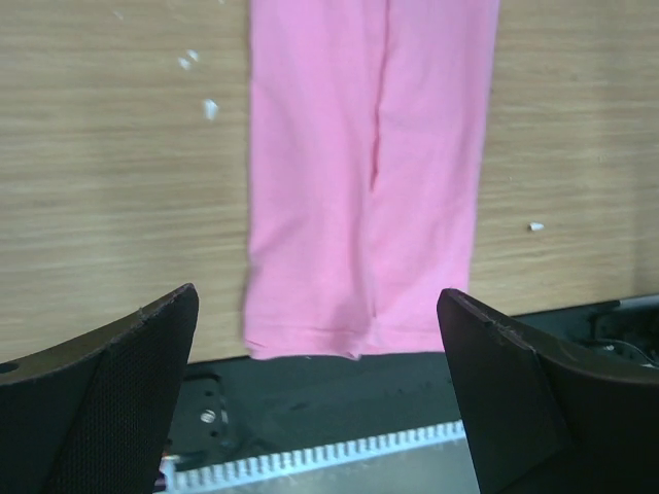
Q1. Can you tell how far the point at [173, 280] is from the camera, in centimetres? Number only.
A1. 35

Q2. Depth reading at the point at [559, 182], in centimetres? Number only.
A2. 43

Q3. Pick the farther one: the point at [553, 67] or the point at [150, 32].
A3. point at [553, 67]

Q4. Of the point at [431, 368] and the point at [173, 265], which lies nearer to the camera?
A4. point at [173, 265]

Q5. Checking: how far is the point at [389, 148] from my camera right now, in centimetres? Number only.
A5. 38

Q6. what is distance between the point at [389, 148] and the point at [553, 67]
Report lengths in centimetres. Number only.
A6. 20

